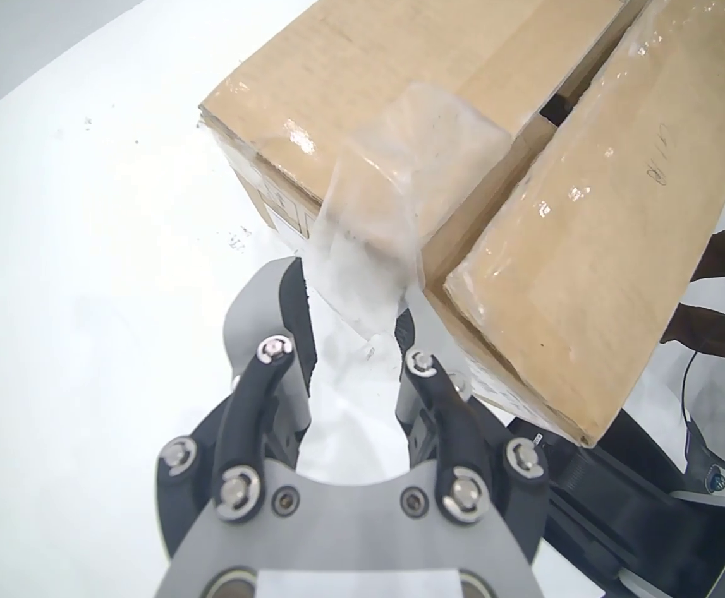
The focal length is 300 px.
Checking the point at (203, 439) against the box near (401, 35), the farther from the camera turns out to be the box near (401, 35).
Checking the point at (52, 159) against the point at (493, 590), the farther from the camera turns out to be the point at (52, 159).
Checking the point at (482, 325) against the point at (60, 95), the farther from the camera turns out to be the point at (60, 95).
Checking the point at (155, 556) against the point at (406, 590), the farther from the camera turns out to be the point at (155, 556).
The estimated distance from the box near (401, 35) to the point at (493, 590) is 8.0 inches.
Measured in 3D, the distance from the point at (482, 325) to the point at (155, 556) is 13.8 inches.
